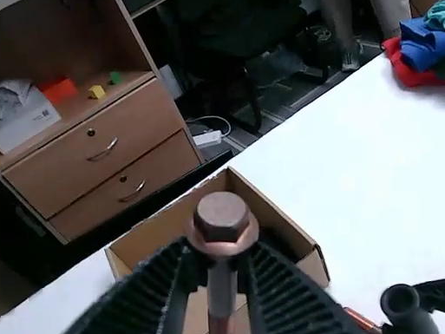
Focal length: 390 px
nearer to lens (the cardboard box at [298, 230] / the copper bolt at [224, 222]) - the copper bolt
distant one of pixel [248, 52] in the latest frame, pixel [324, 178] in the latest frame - pixel [248, 52] in the latest frame
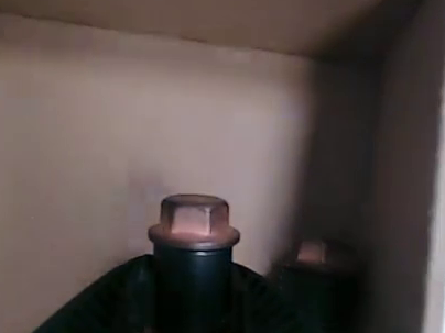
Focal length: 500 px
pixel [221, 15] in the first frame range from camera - 73.8 in
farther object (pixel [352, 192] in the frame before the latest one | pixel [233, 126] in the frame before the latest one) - pixel [233, 126] in the frame before the latest one
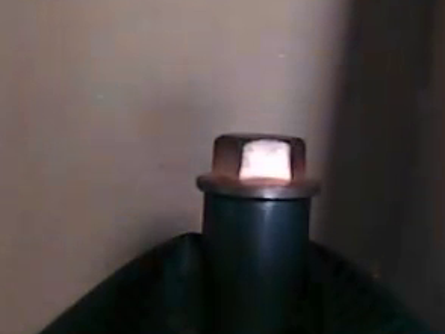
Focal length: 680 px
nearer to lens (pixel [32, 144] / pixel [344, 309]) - pixel [344, 309]
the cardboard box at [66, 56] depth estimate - 6.8 in
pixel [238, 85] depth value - 6.5 in
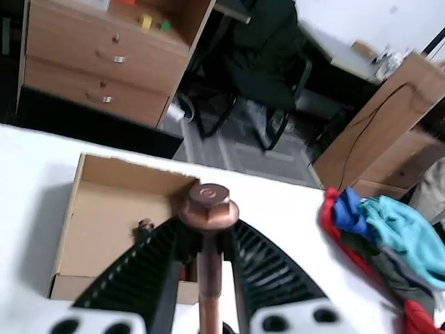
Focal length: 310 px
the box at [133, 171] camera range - 15.8 in
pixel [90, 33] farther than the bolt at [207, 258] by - 35.2 in
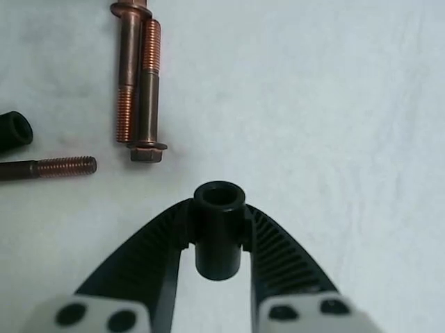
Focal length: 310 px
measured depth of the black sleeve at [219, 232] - 4.7 in
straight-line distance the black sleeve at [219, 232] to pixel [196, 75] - 3.6 in
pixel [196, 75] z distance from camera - 6.7 in
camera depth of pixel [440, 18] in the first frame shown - 17.9 in
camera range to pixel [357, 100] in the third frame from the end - 6.3 in
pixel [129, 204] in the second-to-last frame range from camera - 16.1 in
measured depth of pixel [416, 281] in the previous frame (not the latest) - 19.6 in
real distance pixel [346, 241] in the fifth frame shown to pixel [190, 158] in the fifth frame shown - 3.8 in
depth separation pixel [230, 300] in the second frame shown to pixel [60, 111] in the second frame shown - 2.0 in
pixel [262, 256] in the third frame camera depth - 4.8 in
